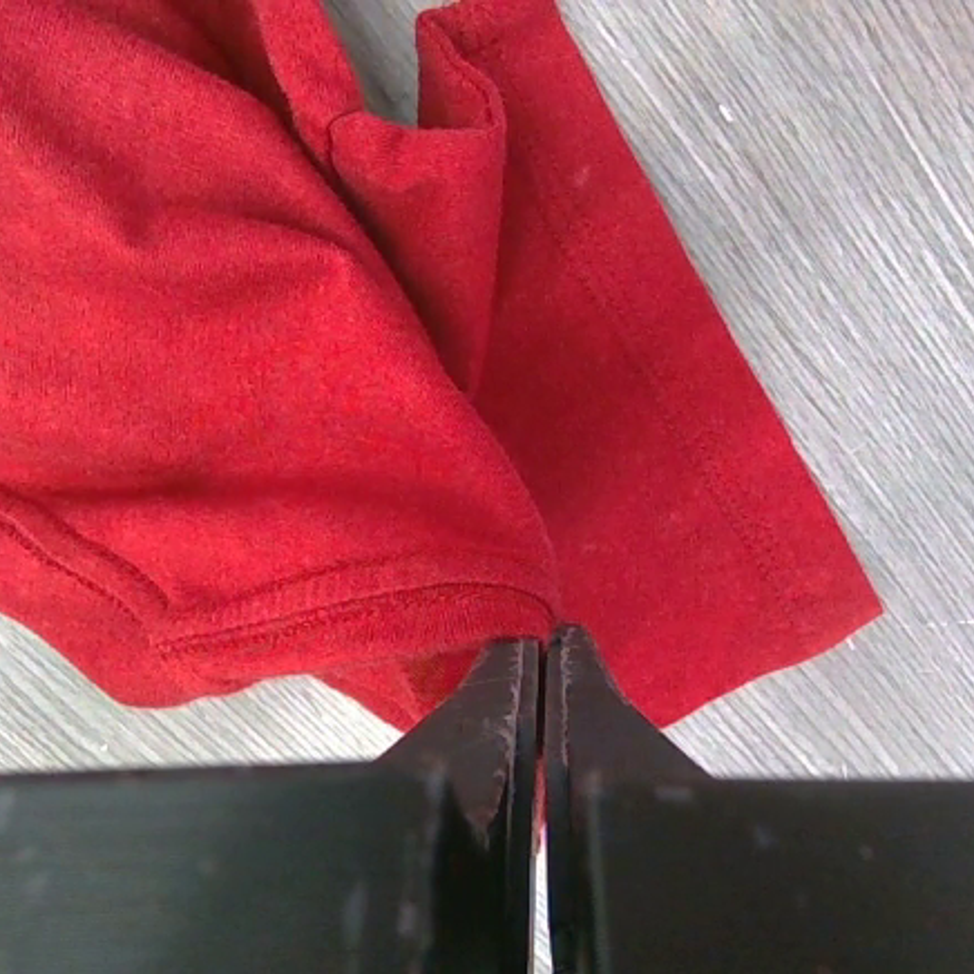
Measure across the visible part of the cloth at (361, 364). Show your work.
Real size ≈ 13.7 cm
Edges: (361, 94), (361, 698)
Size in the image = 698 - 94 = 604 px
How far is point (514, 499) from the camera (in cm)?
16.9
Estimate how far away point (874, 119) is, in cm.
21.0
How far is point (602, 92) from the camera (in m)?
0.205
